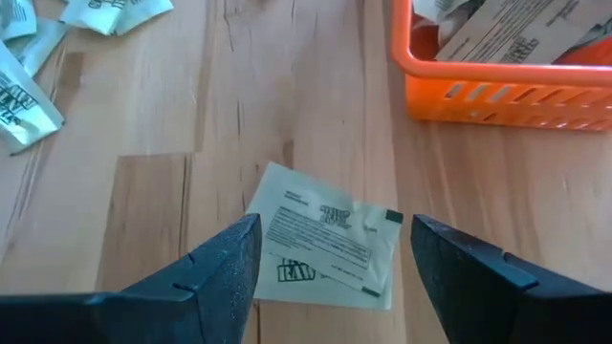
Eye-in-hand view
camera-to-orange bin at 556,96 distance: 93mm.
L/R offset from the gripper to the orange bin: Right by 64mm.
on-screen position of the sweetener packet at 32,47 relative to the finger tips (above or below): Above.
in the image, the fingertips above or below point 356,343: Above.
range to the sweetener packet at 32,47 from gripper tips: 201mm.
